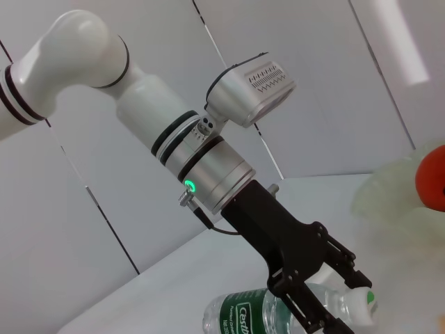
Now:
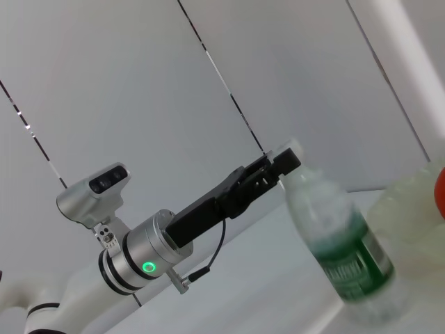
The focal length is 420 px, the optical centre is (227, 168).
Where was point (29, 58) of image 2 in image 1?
[35, 33]
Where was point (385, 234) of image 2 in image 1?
[368, 216]
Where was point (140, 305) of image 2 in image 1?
[137, 273]
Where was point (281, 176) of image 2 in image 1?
moved
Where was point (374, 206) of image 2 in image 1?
[359, 189]
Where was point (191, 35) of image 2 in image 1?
[193, 15]
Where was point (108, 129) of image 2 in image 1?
[110, 105]
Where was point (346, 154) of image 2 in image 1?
[338, 139]
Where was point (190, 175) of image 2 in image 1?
hidden
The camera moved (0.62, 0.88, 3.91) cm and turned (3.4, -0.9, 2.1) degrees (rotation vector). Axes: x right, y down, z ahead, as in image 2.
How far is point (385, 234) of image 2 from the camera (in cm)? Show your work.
Same point in image 1: (368, 216)
Lens distortion: small
Corrected for the turn = (368, 216) rotated by (-3.4, 0.9, -2.1) degrees = (379, 236)
Disparity in x = 379 − 385 = -6 px, too small to triangulate
Depth by eye ≈ 48.8 cm
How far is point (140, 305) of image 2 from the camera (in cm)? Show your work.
Same point in image 1: (137, 273)
Lens distortion: small
Corrected for the turn = (137, 273) rotated by (-3.4, 0.9, -2.1) degrees = (147, 303)
Disparity in x = 147 − 140 = 7 px, too small to triangulate
Depth by eye ≈ 85.4 cm
